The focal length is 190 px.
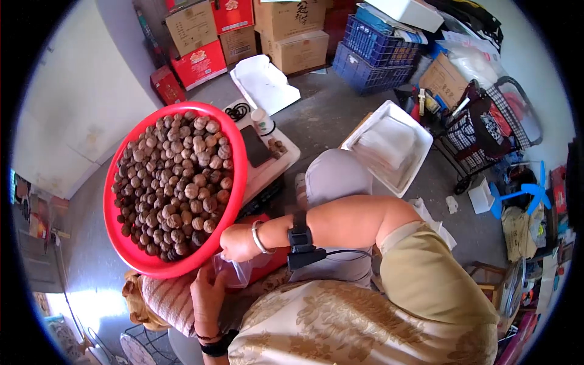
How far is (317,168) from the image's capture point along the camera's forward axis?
0.362m

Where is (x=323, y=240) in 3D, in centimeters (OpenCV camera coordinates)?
(4.3, 8.7, 28.9)

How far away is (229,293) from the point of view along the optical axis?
47.3cm

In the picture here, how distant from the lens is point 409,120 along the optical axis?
23.72 inches

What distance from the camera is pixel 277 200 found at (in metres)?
0.843

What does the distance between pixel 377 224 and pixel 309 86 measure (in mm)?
1115

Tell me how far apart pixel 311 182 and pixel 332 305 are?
231 mm

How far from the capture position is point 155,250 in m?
0.369

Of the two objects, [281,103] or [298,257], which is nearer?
[298,257]

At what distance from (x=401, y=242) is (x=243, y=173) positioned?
34.5 cm

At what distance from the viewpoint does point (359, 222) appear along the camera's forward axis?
10.83 inches

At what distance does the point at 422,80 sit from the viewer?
1.067 metres

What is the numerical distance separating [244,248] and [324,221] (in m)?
0.141

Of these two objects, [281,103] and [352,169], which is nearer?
[352,169]

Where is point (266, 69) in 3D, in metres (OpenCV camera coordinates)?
(-0.205, -0.810, 1.109)

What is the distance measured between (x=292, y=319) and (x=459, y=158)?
118.7 centimetres

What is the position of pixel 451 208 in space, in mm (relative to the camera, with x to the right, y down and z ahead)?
(975, 145, 872)

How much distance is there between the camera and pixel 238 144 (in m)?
0.440

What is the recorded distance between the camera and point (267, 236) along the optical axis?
28.8cm

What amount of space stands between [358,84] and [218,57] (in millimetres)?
949
